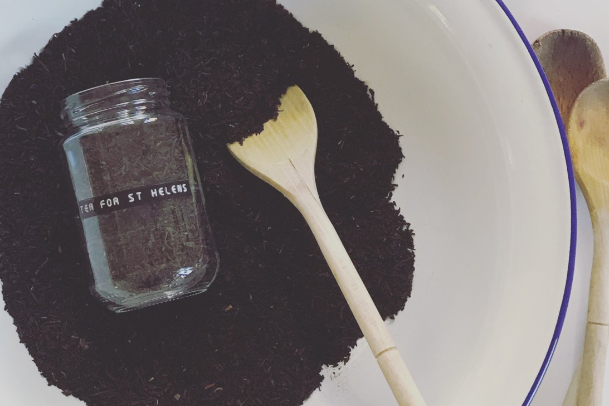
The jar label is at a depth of 341 millimetres.
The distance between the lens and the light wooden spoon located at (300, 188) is 356 millimetres.
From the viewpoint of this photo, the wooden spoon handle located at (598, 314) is 355 millimetres away.
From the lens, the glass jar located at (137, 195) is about 342 millimetres away.
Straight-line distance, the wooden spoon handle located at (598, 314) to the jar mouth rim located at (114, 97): 299 millimetres.
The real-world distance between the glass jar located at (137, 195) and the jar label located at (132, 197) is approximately 3 millimetres.
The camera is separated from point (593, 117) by 370 millimetres.
